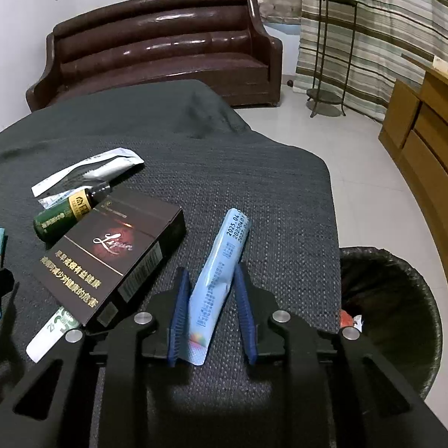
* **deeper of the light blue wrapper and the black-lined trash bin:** the black-lined trash bin
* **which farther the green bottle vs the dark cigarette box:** the green bottle
